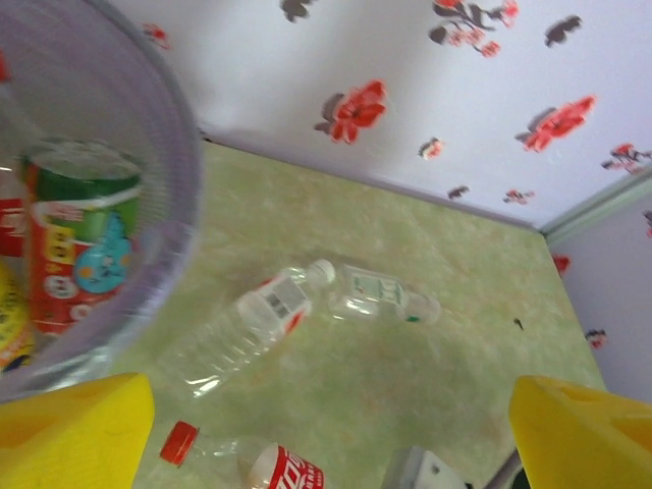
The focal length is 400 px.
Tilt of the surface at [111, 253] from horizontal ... 64°
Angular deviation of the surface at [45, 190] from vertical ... 29°
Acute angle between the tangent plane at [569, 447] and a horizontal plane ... 64°
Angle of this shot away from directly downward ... 42°
